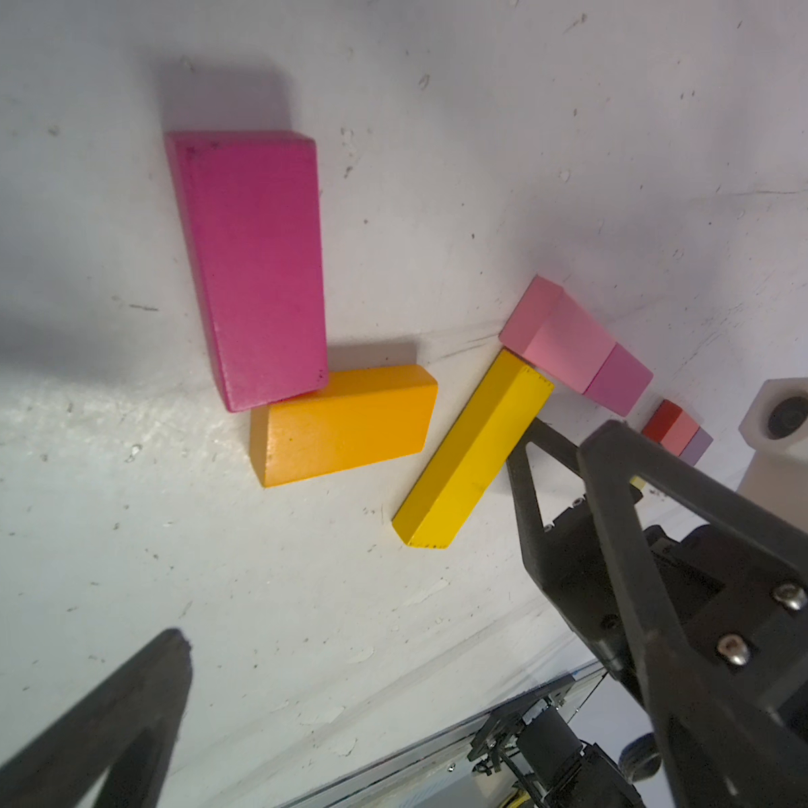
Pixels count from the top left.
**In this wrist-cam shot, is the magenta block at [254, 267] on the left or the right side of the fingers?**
left

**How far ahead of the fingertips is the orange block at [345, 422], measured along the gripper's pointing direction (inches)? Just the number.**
2.4

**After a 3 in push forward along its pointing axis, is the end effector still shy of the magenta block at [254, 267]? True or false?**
false

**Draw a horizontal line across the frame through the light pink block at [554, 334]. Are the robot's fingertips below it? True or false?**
true

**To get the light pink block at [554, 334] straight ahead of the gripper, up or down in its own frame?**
up

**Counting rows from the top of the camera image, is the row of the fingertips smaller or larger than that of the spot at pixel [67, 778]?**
smaller

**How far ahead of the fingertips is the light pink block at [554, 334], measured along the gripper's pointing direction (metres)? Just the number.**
0.112

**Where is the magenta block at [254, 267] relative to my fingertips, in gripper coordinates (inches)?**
left 1.5, then up 2.6, then forward 1.7

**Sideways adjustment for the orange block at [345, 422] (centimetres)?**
left 2.4

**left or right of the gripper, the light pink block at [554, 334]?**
right

